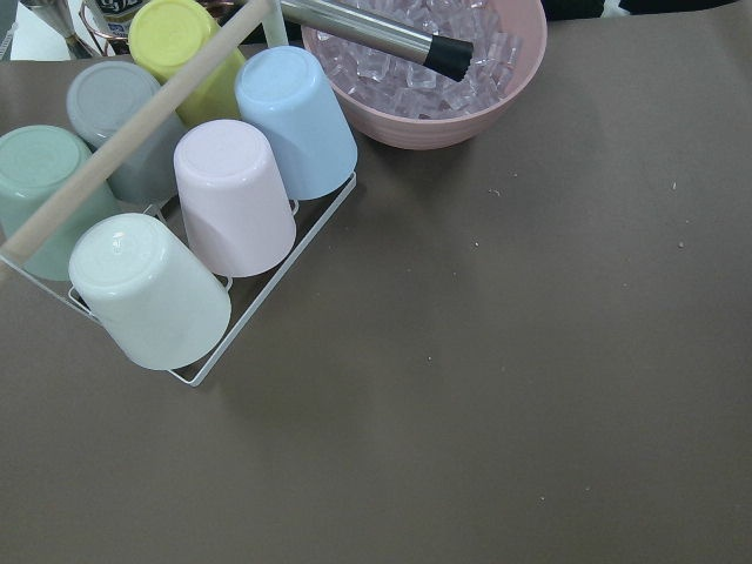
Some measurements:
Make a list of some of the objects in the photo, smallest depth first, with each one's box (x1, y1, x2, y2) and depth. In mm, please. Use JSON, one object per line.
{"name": "white cup", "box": [69, 214, 230, 370], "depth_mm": 298}
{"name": "green cup", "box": [0, 125, 120, 281], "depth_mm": 316}
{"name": "light pink cup", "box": [174, 120, 296, 277], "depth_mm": 334}
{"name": "gray cup", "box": [67, 61, 186, 204], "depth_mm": 336}
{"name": "light blue cup", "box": [235, 46, 357, 200], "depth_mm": 337}
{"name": "yellow cup", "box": [128, 0, 246, 128], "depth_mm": 350}
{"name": "metal muddler", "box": [281, 0, 474, 81], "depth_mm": 442}
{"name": "white wire cup rack", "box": [0, 172, 357, 387], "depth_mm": 458}
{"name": "pink bowl", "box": [302, 0, 546, 149], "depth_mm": 469}
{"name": "clear ice cube", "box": [394, 88, 421, 119], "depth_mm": 469}
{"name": "clear ice cube", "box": [363, 85, 396, 113], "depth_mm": 469}
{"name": "clear ice cube", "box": [442, 79, 476, 110], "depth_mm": 474}
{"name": "clear ice cube", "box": [407, 62, 436, 88], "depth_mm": 475}
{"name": "clear ice cube", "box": [502, 35, 522, 68], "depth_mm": 478}
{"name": "clear ice cube", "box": [356, 48, 391, 81], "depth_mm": 478}
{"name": "clear ice cube", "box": [486, 32, 509, 62], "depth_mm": 487}

